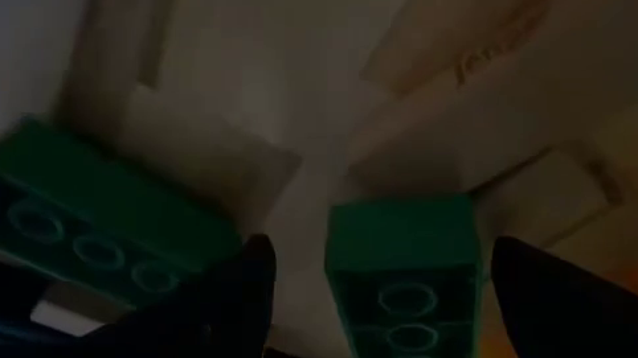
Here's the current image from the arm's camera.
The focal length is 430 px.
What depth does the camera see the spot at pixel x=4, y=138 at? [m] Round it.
0.11 m
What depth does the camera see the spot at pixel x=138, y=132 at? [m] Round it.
0.12 m
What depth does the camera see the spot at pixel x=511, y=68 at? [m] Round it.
0.08 m
